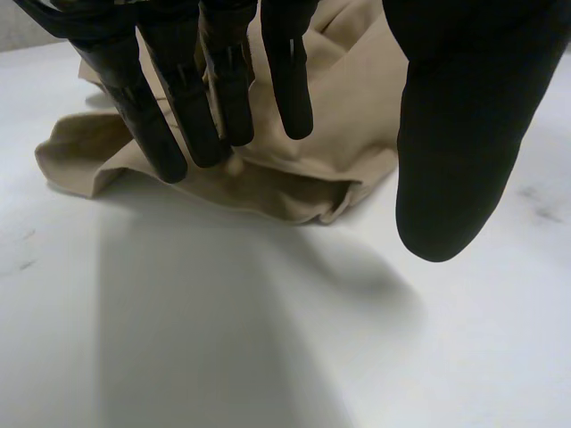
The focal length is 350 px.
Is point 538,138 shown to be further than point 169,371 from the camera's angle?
Yes

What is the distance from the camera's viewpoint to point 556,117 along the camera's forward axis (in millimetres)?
301

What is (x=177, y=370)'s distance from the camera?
0.137 meters

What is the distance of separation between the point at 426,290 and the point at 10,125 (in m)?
0.349

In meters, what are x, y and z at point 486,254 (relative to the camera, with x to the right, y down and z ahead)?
(0.105, 0.020, 0.182)

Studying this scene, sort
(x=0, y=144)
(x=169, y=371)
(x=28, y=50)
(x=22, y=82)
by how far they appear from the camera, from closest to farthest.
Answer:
(x=169, y=371) → (x=0, y=144) → (x=22, y=82) → (x=28, y=50)

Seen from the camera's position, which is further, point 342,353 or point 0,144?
point 0,144

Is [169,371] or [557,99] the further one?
[557,99]

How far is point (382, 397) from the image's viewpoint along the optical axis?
130 millimetres

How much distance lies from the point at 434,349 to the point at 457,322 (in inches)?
0.74

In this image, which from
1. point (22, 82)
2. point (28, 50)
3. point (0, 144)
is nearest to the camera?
point (0, 144)

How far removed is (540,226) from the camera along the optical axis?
200 millimetres

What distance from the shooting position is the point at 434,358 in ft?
0.466

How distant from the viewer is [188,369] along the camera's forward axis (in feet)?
0.451

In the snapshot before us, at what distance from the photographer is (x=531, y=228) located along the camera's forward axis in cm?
19.8

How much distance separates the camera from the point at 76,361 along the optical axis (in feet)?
0.458

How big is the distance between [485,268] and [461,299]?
1.02 inches

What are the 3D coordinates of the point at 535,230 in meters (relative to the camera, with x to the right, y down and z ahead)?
(0.142, 0.008, 0.197)

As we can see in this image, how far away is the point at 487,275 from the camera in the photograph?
0.173m

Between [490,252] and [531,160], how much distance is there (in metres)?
0.113

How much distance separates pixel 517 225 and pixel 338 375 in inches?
5.59

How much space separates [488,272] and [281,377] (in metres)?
0.115

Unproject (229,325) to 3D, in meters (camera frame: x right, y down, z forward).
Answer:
(-0.025, 0.047, 0.152)
